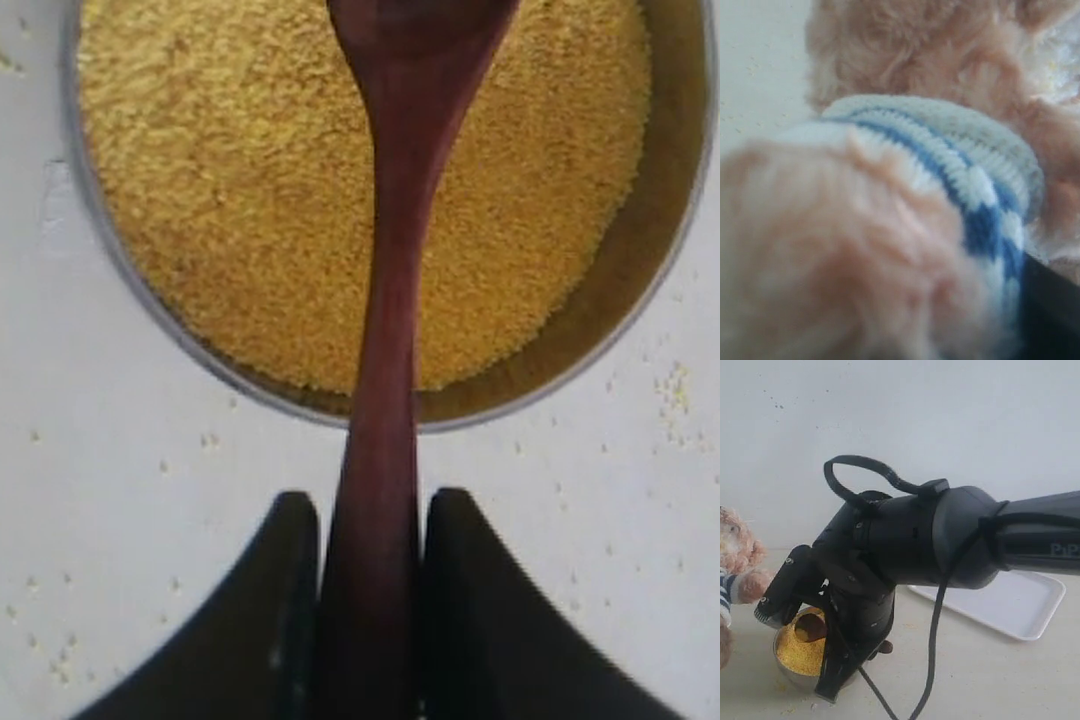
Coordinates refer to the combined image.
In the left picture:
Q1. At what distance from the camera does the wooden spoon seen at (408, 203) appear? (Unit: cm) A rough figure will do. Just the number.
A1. 12

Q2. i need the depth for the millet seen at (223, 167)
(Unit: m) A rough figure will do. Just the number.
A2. 0.17

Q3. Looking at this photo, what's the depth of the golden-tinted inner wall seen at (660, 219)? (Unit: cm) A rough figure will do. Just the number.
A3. 20

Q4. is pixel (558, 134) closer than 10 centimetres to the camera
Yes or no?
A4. No

